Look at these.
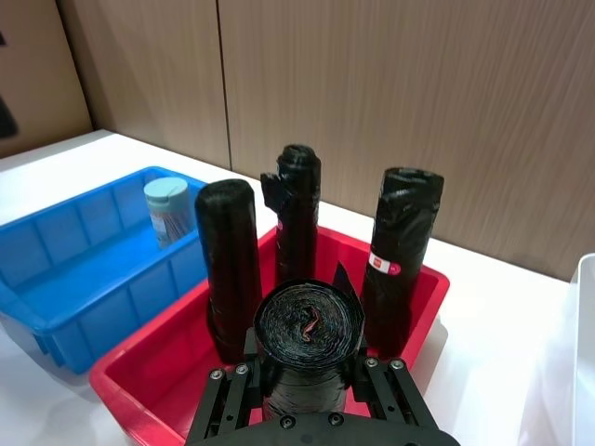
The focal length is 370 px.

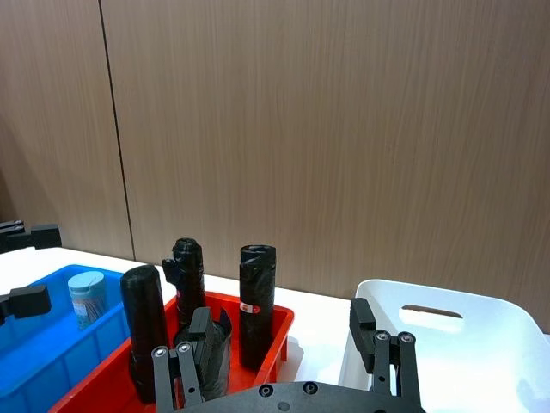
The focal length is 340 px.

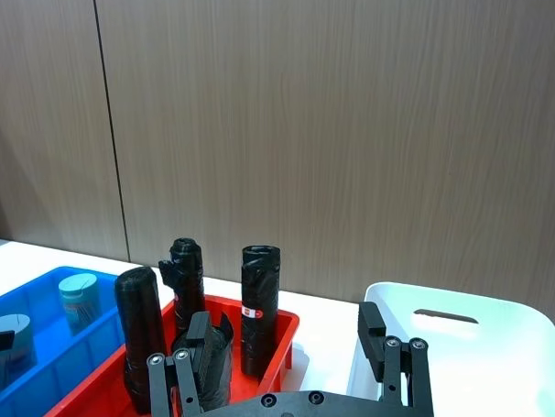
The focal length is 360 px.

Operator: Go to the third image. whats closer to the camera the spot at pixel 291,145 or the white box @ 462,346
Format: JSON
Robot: {"value": "white box @ 462,346"}
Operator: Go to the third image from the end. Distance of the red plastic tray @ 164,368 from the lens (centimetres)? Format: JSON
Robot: {"value_cm": 28.4}
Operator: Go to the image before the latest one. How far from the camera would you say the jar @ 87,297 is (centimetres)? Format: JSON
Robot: {"value_cm": 48.9}
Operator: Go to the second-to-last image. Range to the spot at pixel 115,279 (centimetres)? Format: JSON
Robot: {"value_cm": 52.9}
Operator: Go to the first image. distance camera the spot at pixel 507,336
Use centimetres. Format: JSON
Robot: {"value_cm": 35.6}
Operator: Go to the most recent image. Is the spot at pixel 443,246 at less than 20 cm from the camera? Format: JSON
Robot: {"value": false}
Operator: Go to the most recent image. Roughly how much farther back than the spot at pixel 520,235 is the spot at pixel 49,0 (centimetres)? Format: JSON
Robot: {"value_cm": 10.8}
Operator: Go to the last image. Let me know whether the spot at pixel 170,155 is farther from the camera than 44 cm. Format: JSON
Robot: {"value": true}
